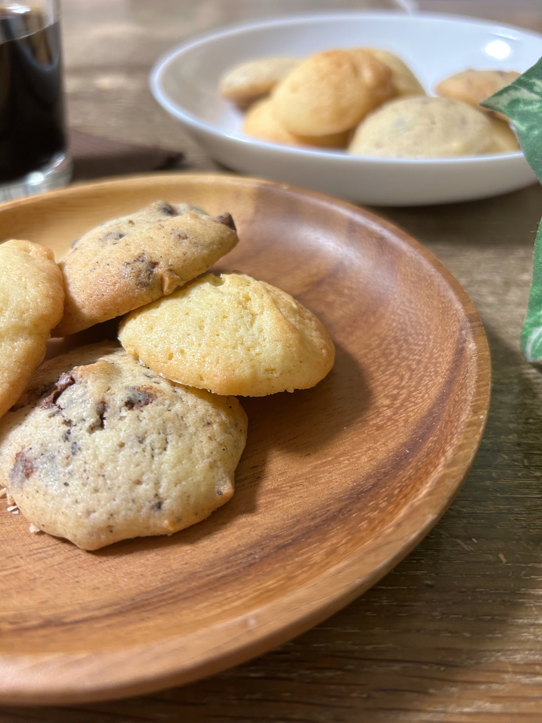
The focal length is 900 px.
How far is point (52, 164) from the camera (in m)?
0.359
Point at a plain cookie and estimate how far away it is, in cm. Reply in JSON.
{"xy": [231, 338], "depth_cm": 23.6}
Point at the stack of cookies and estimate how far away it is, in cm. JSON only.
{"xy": [368, 106], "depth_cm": 35.9}
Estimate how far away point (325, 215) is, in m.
0.300
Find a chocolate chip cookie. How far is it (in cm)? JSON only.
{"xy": [138, 260], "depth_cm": 24.3}
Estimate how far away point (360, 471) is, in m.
0.233
